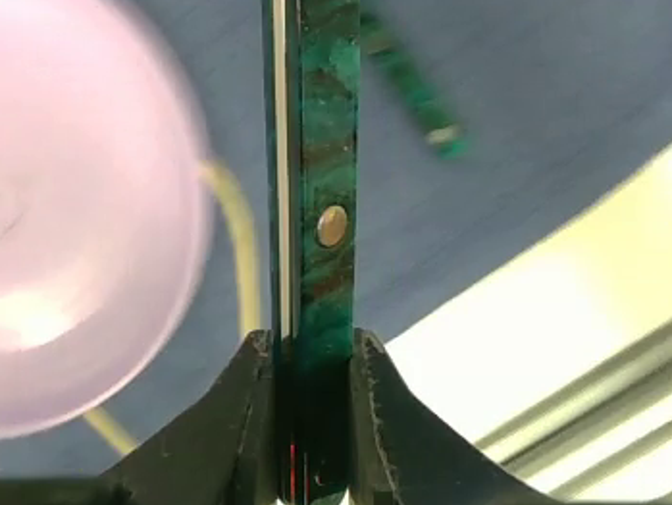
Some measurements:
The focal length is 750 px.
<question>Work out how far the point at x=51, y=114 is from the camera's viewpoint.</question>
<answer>Around 12.2 in.</answer>
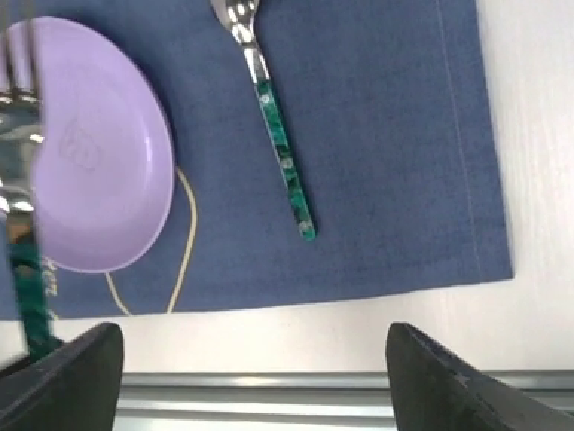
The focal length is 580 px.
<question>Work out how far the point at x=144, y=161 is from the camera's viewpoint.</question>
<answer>Around 17.7 in.</answer>
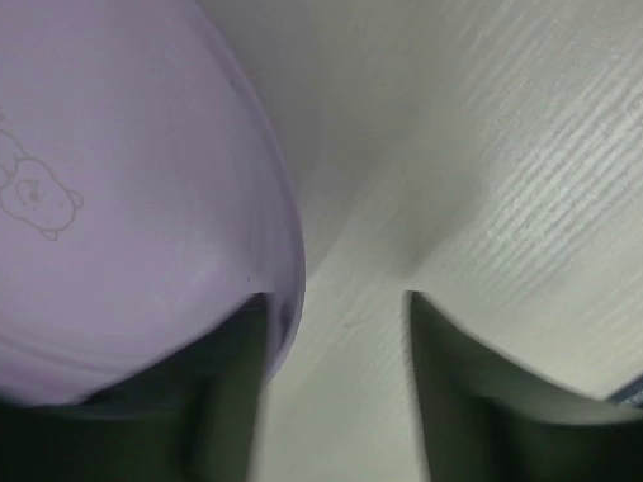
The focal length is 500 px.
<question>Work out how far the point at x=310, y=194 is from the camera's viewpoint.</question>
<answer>Around 5.7 in.</answer>
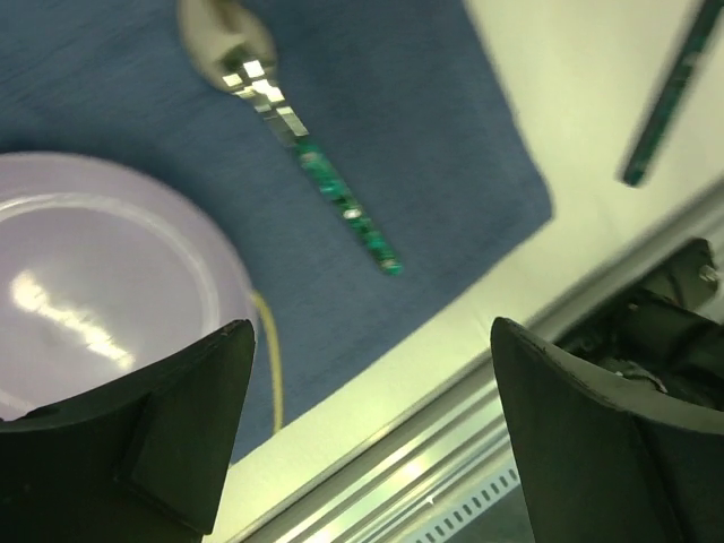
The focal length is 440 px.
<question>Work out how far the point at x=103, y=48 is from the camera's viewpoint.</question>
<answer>Around 9.0 in.</answer>
